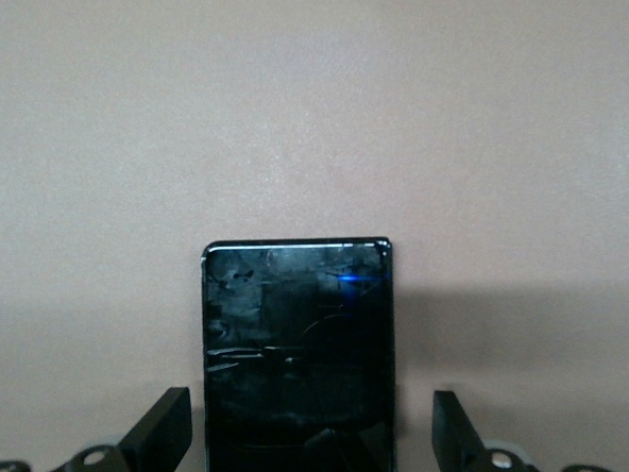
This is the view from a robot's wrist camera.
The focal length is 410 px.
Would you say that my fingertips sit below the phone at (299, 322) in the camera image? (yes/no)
Yes
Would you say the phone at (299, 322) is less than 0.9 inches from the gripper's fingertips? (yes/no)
No
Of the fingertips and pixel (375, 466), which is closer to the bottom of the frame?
Pixel (375, 466)
